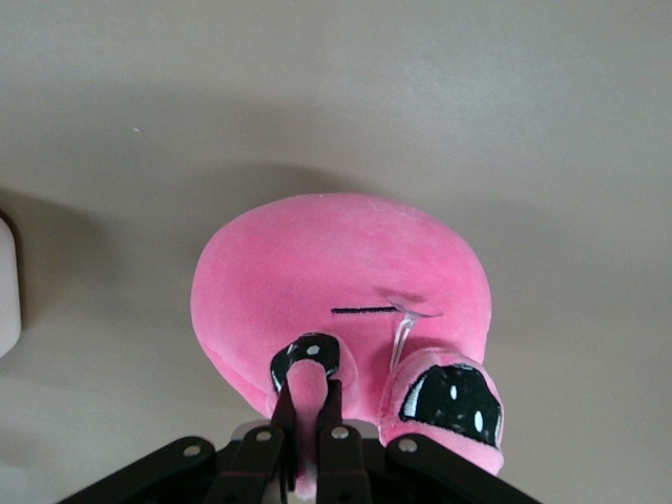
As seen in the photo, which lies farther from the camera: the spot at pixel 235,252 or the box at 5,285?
box at 5,285

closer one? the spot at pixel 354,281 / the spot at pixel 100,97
spot at pixel 354,281

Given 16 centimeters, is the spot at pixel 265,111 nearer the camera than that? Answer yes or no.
No

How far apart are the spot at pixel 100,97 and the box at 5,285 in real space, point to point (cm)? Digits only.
23.6

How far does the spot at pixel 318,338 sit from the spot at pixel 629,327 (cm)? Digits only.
44.7

